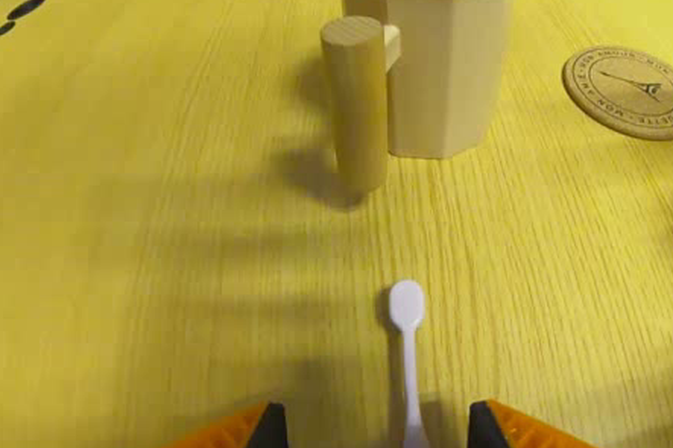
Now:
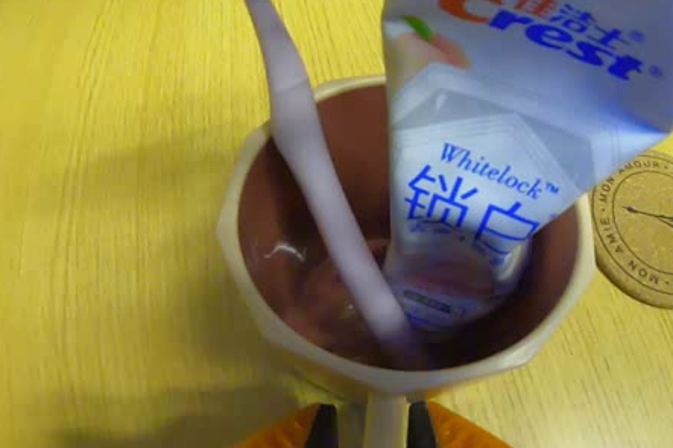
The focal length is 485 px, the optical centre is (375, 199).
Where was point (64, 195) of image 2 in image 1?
[204, 53]
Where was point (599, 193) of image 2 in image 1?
[578, 61]
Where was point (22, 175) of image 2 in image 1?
[174, 45]
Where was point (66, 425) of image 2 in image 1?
[163, 170]
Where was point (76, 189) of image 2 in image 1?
[214, 50]
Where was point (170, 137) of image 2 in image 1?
[285, 26]
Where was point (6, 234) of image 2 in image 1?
[155, 73]
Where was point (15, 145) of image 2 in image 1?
[171, 31]
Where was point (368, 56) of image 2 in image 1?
out of view
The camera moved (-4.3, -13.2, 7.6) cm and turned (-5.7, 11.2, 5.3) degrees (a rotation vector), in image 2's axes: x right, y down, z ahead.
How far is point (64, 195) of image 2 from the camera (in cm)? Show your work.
Same point in image 1: (204, 53)
Lens distortion: too large to triangulate
Estimated depth ~ 20.1 cm
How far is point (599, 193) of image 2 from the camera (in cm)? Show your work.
Same point in image 1: (578, 61)
Lens distortion: too large to triangulate
Estimated depth ~ 21.4 cm
